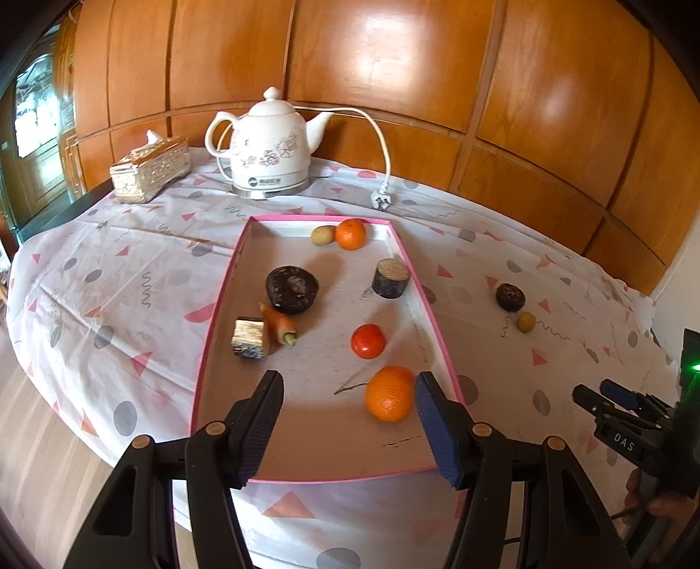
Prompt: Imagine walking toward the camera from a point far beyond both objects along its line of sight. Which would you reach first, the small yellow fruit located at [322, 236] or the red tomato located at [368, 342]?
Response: The small yellow fruit

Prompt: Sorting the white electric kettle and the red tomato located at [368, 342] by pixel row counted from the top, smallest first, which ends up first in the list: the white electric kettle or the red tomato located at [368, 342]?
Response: The white electric kettle

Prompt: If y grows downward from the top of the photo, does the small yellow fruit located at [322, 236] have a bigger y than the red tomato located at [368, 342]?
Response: No

